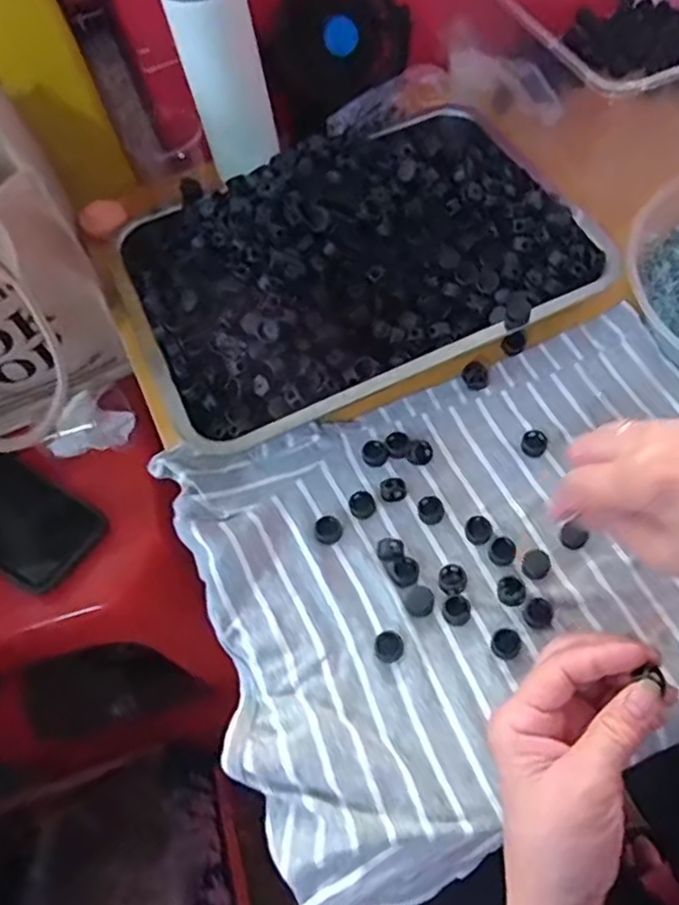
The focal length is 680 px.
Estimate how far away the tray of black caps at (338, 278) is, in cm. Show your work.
Endpoints: (165, 403), (591, 222)
Real span ~ 35.1 cm
Apparent span = sqrt((591 - 165)**2 + (403 - 222)**2) = 463 px
Depth = focal length * real span / apparent span = 680 * 35.1 / 463 = 51.6 cm
